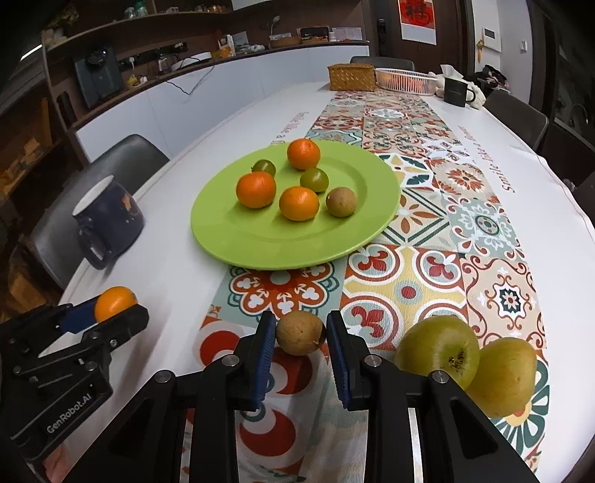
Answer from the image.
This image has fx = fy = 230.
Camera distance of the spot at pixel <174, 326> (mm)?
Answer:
About 162 mm
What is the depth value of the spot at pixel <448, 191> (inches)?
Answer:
About 8.7 in
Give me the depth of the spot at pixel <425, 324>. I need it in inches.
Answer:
About 3.9 in
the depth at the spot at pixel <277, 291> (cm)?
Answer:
About 17.2 cm
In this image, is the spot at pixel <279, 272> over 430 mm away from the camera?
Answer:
No
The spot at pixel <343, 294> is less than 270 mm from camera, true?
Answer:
Yes
